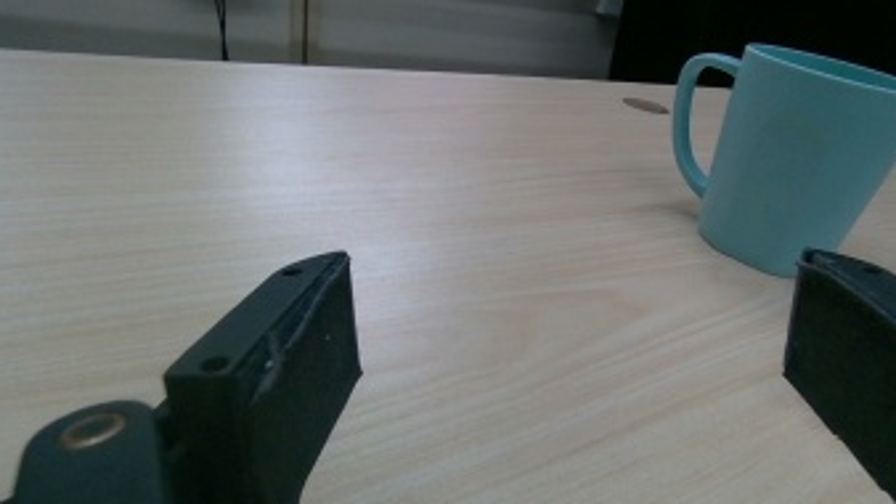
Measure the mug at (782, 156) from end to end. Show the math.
Physical size ≈ 12.3 cm
Endpoints: (747, 264), (816, 57)
Size in pixels = √((816 - 747)² + (264 - 57)²) = 218 px
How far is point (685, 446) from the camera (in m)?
0.18
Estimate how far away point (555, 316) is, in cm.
23.1
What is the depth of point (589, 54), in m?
1.89
